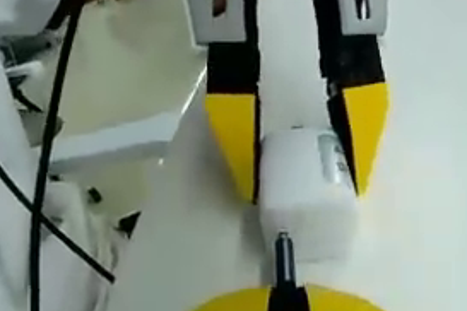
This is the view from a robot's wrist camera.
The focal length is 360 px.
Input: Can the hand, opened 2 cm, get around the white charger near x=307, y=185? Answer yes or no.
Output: no
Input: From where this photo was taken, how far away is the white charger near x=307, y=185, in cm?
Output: 13.3
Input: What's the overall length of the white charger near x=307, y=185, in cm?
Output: 5.7
